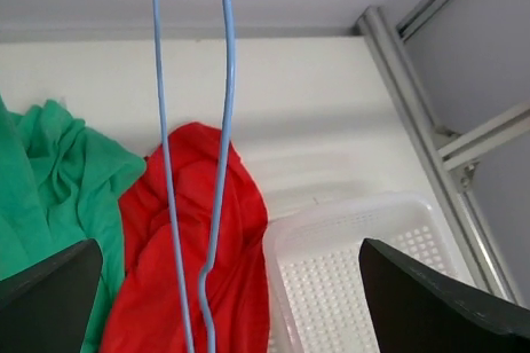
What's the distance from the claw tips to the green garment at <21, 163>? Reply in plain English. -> From the end effector fingertips to the green garment at <21, 163> it is 34.3 centimeters.
